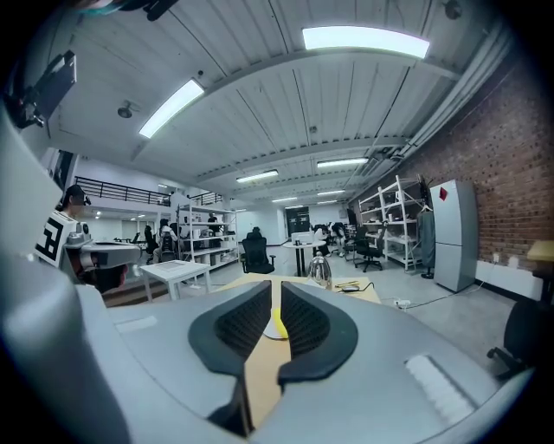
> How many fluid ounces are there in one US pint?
There are 16 US fluid ounces in one US pint.
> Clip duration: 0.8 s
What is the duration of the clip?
The clip lasts 0.8 seconds.
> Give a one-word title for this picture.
Workspace
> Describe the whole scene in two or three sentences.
A wide-angle view shows a large indoor workspace with bright ceiling lights, white shelving, office chairs and tables. A brick wall and a tall grey refrigerator stand on the right, and some people are visible further back and at the left. In the foreground, two black gripper fingers reach over a light-coloured table, with a small yellow item between them.
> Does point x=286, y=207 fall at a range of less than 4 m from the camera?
Nope
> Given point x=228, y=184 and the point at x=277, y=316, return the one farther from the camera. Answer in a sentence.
Comparing point x=228, y=184 with the point at x=277, y=316, the object at greater depth is point x=228, y=184.
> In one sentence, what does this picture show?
It shows a fisheye view from a gripper with black fingers, looking out over a table into a large room with shelves, chairs and a refrigerator.
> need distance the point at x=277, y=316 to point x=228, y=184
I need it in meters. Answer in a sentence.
Going straight from the point at x=277, y=316 to point x=228, y=184 covers 4.68 m.
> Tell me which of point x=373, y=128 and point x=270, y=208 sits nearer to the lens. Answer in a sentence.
Between point x=373, y=128 and point x=270, y=208, the one more in the foreground is point x=373, y=128.
